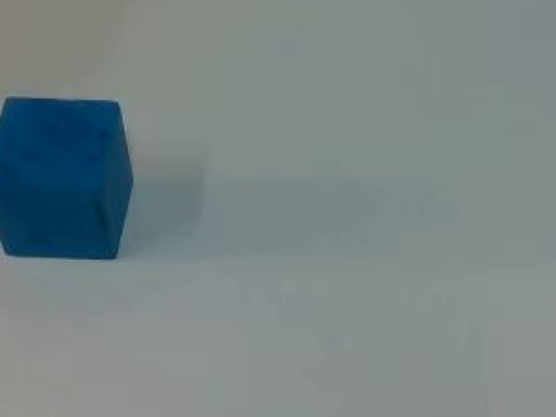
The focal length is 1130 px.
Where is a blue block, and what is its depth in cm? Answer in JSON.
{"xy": [58, 178], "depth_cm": 46.1}
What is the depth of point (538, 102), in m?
0.563
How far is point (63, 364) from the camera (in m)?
0.461
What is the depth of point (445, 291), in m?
0.486
